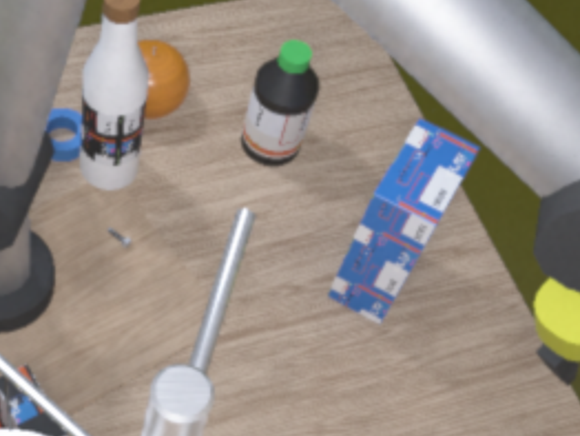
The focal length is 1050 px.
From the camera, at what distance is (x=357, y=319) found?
1.02m

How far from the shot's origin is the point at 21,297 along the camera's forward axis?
0.92m

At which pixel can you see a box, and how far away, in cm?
(401,220), 89.6 cm

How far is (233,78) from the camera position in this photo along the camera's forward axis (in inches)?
45.73

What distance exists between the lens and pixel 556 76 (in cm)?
54.1

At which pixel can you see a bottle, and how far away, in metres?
(114,96), 0.933 metres

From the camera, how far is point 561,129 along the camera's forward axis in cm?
54.6
